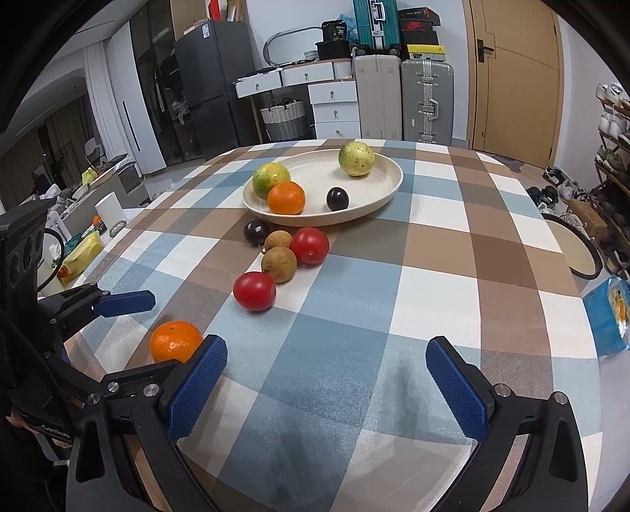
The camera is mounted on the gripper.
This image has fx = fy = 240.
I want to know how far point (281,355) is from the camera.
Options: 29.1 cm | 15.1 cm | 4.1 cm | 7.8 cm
15.1 cm
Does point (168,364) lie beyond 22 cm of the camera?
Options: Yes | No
No
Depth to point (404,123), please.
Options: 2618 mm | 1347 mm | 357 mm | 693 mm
1347 mm
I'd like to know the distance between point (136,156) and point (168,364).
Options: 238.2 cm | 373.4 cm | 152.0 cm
373.4 cm
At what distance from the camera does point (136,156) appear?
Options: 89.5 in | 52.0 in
89.5 in
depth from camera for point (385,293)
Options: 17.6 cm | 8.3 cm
17.6 cm
